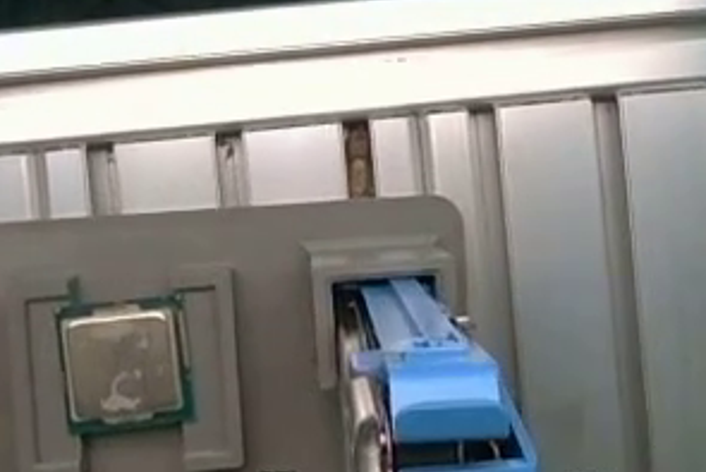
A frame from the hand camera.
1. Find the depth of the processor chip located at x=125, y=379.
about 27.5 cm
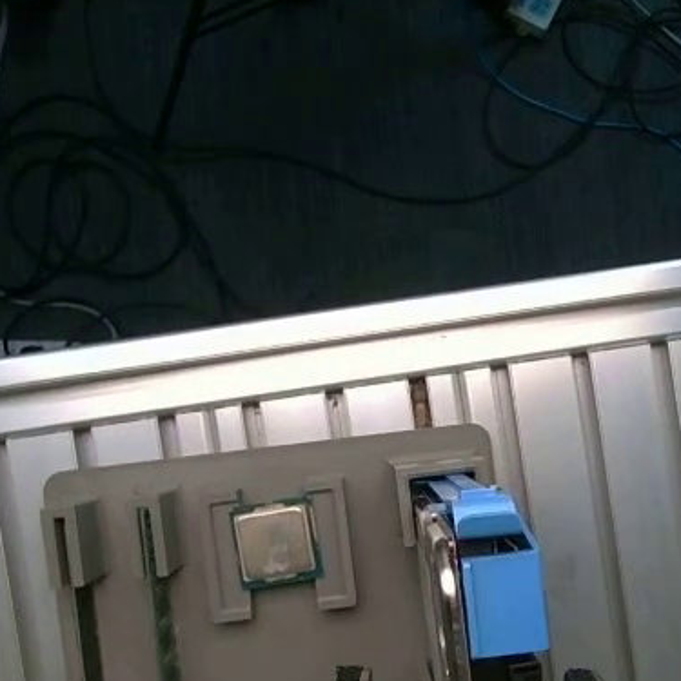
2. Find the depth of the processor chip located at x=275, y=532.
about 32.2 cm
